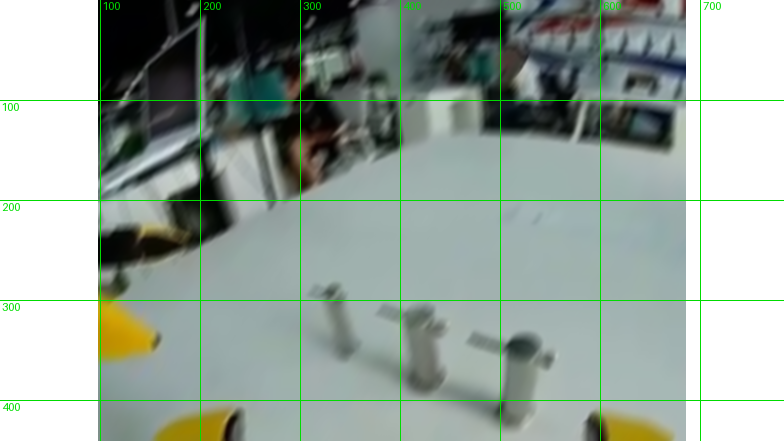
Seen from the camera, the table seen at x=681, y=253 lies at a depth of 33.3cm.
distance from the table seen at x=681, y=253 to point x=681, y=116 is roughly 255.4cm
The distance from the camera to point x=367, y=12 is 525.3cm.
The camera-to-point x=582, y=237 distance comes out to 40.8cm.
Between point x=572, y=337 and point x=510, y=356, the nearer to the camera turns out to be point x=510, y=356.
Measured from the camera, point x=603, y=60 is 410.4cm away.
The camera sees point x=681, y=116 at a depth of 195.9cm.
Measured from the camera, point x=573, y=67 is 442.5cm away.
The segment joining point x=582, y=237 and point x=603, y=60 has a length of 513.3cm.
